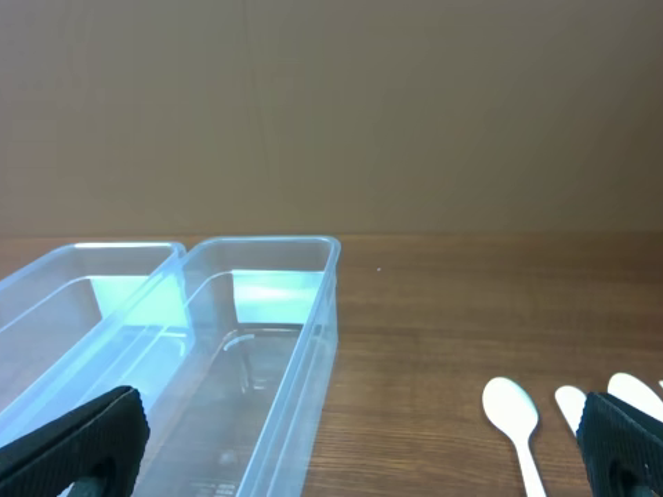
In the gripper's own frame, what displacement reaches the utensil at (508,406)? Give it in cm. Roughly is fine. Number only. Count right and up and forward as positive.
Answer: [+11, -17, +18]
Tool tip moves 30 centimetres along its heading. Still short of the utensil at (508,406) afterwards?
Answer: No
